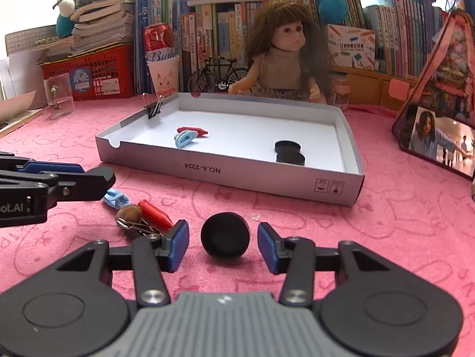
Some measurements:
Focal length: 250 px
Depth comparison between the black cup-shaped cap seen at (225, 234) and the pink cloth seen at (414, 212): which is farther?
The pink cloth.
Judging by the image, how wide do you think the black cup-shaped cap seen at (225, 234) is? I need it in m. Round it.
0.03 meters.
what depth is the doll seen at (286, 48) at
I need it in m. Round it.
0.42 meters.
